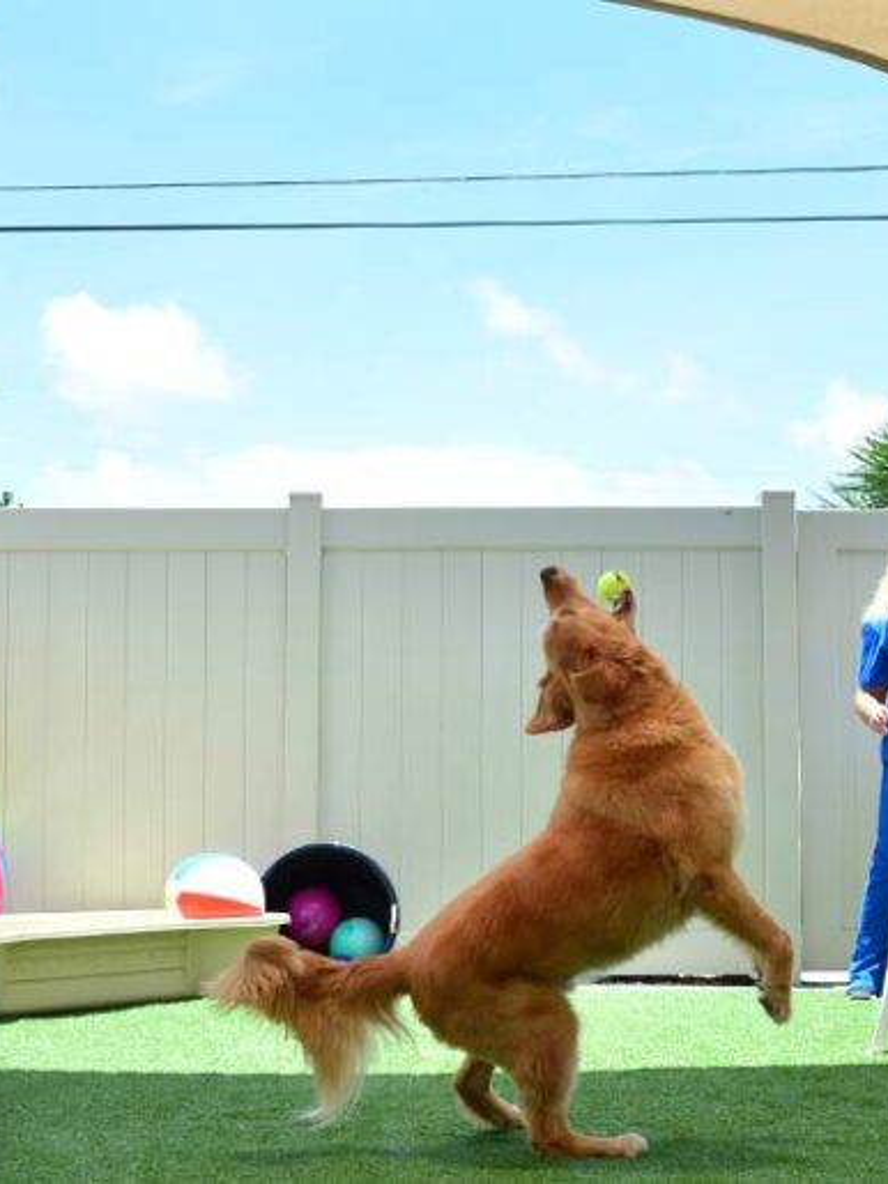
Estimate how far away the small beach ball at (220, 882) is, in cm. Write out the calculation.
Endpoints: (164, 885), (263, 885)
Physical size: about 34.4 cm
Size in pixels = 263 - 164 = 99 px
Focal length: about 1980 px
Depth = focal length * physical size / size in pixels = 1980 * 34.4 / 99 = 688.0 cm
